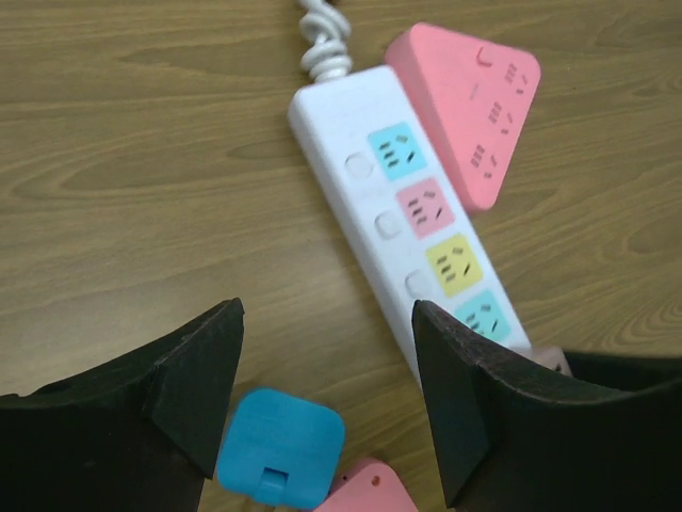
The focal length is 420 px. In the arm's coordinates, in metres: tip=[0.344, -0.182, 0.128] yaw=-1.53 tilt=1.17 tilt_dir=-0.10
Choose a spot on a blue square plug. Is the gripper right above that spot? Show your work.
Blue square plug: pixel (279, 448)
Where the gripper would land: (275, 334)
Offset right in the picture ≈ 0.001 m
Offset up in the picture ≈ -0.064 m
Picture right, in the arm's axes = (cos(yaw), sin(yaw)) = (cos(-1.53), sin(-1.53)) = (0.041, -0.999)
Picture up, in the arm's axes = (-sin(yaw), cos(yaw)) = (0.999, 0.041)
Move = offset right × picture right + offset up × picture up = 0.001 × (0.041, -0.999) + (-0.064) × (0.999, 0.041) = (-0.064, -0.004) m
Target = tip + move = (0.344, -0.182) + (-0.064, -0.004) = (0.280, -0.186) m
Distance to move = √((-0.064)² + (-0.004)²) = 0.064 m
Lined up (within 0.02 m)? 0.064 ≥ 0.02, so no
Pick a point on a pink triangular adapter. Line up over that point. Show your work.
Pink triangular adapter: pixel (469, 101)
Where the gripper would land: (275, 334)
Offset right in the picture ≈ 0.126 m
Offset up in the picture ≈ 0.162 m
Picture right, in the arm's axes = (cos(yaw), sin(yaw)) = (cos(-1.53), sin(-1.53)) = (0.041, -0.999)
Picture up, in the arm's axes = (-sin(yaw), cos(yaw)) = (0.999, 0.041)
Move = offset right × picture right + offset up × picture up = 0.126 × (0.041, -0.999) + 0.162 × (0.999, 0.041) = (0.167, -0.119) m
Target = tip + move = (0.344, -0.182) + (0.167, -0.119) = (0.511, -0.301) m
Distance to move = √(0.167² + (-0.119)²) = 0.205 m
Lined up already (within 0.02 m)? 0.205 ≥ 0.02, so no
